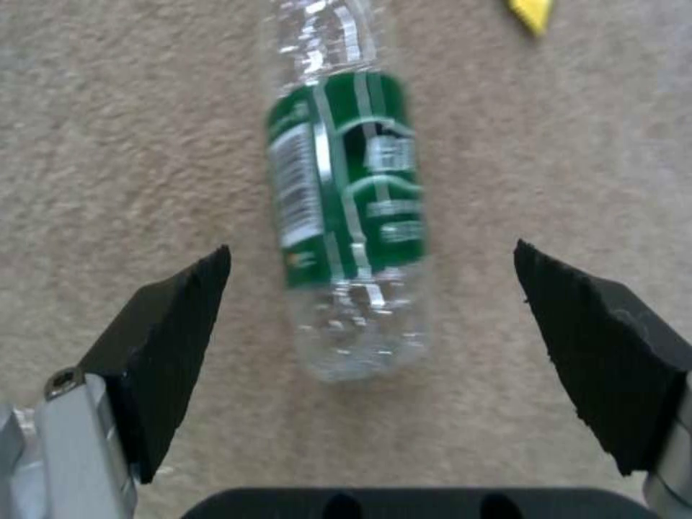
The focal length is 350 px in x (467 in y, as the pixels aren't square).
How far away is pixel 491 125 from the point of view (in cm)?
21.6

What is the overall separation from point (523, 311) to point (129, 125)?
224 mm

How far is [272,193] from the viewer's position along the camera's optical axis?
17.4 cm

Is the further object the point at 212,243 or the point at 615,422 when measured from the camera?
the point at 212,243

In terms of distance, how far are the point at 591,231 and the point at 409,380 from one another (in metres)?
0.151

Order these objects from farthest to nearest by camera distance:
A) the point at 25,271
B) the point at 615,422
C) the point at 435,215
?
the point at 435,215 → the point at 25,271 → the point at 615,422

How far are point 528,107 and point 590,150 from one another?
5.4 cm

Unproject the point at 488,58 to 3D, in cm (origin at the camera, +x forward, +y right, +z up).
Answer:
(21.8, 8.8, 9.5)

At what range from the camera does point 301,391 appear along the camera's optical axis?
171 mm

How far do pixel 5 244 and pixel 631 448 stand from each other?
216mm

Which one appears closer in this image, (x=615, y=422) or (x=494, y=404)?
(x=615, y=422)

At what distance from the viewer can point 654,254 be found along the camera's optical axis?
9.75 inches

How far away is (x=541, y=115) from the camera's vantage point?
0.746ft

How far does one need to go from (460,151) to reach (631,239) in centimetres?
14.0

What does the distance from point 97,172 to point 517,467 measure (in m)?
0.245

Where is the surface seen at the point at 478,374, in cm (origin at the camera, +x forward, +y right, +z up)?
(20.0, 7.5, -4.9)

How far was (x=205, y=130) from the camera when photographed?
0.548 feet

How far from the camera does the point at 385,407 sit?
183mm

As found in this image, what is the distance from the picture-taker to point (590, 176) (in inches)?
9.28

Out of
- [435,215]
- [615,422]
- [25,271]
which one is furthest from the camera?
[435,215]

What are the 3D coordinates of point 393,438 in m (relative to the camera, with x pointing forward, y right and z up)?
(0.183, 0.024, -0.070)

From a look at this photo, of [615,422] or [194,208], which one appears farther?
[194,208]

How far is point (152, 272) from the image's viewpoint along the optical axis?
15.7cm
